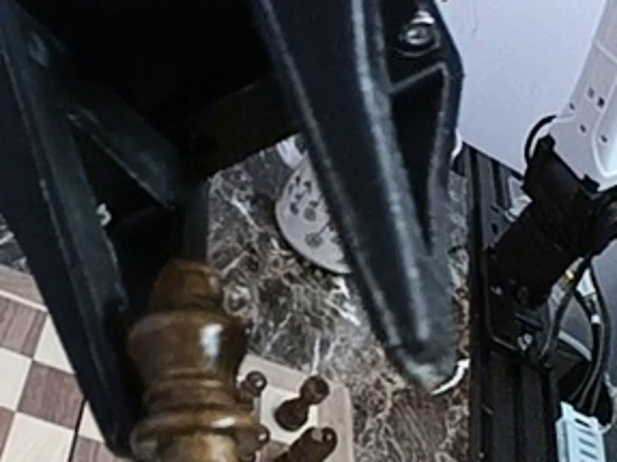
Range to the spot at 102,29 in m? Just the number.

0.129

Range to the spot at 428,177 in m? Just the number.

0.113

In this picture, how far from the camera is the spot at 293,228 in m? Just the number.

0.511

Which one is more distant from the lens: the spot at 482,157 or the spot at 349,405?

spot at 482,157

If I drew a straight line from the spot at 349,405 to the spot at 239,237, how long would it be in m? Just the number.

0.154

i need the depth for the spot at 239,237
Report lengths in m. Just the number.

0.505

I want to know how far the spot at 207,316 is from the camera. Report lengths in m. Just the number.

0.093

